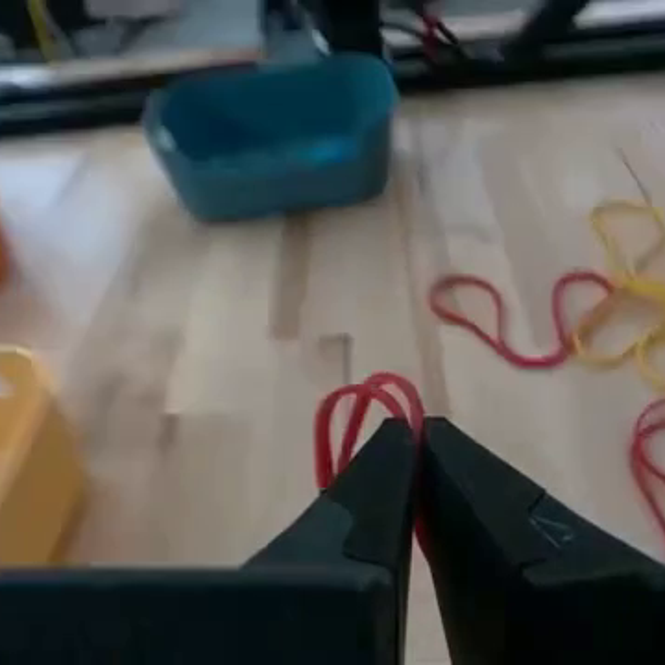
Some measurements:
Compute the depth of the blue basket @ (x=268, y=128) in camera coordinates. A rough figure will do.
43 centimetres
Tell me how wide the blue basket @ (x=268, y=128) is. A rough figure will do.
14 centimetres
